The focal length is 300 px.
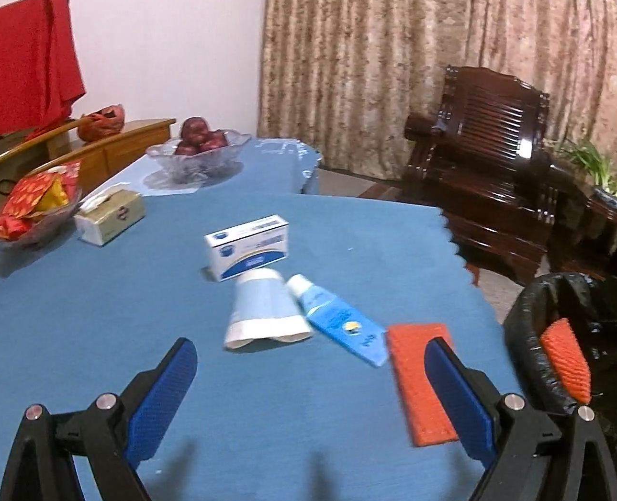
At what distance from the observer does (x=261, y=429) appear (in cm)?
20.2

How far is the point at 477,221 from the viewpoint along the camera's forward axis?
1174mm

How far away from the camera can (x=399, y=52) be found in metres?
1.69

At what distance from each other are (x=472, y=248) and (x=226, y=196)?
1.23 m

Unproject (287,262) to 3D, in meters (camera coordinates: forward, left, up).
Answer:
(0.396, 0.028, -0.016)

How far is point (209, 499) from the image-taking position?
14.6 centimetres

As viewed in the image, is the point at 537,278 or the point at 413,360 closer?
the point at 413,360

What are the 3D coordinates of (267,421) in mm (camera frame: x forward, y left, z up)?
(209, 34, -139)

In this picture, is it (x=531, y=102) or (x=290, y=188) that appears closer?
(x=290, y=188)

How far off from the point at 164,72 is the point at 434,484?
84.92 inches

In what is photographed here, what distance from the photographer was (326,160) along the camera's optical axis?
2.36 meters

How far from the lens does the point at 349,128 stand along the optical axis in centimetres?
214.9

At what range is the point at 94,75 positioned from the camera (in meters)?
1.07

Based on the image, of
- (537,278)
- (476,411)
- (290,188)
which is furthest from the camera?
(290,188)

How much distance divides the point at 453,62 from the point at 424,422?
2.07 metres

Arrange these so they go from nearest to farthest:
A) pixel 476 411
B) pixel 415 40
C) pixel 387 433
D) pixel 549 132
pixel 476 411 < pixel 387 433 < pixel 549 132 < pixel 415 40

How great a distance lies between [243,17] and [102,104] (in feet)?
4.56

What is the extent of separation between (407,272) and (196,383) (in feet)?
0.97

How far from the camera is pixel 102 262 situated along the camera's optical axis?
382 millimetres

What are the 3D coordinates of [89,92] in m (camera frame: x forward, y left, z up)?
(1.096, 1.191, 0.878)

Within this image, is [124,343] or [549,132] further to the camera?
[549,132]

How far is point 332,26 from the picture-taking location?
177.9 centimetres

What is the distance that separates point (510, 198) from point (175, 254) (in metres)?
1.35
